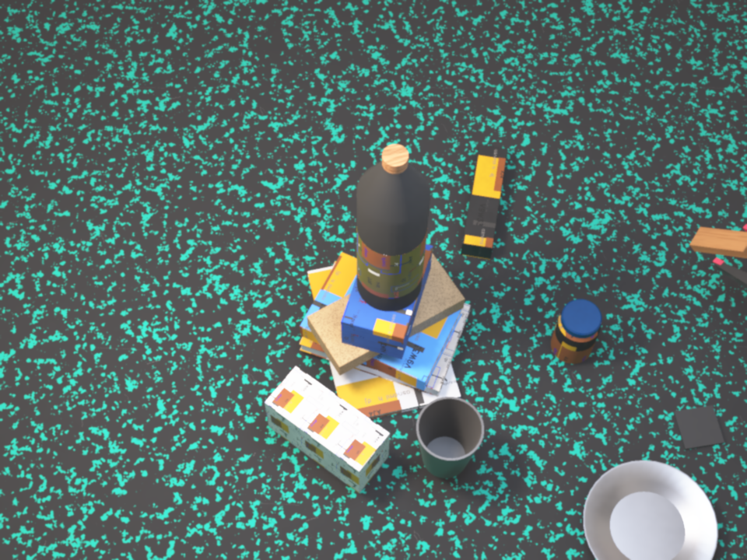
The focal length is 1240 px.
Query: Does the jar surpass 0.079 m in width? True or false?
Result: False
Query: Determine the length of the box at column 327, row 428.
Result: 0.18 m end to end.
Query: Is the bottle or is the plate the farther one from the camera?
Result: The plate is further away.
